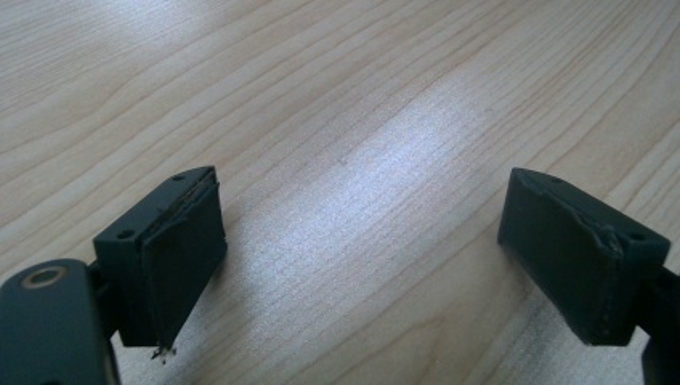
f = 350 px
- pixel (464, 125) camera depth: 12 cm
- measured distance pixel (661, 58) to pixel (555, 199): 11 cm
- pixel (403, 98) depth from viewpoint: 12 cm
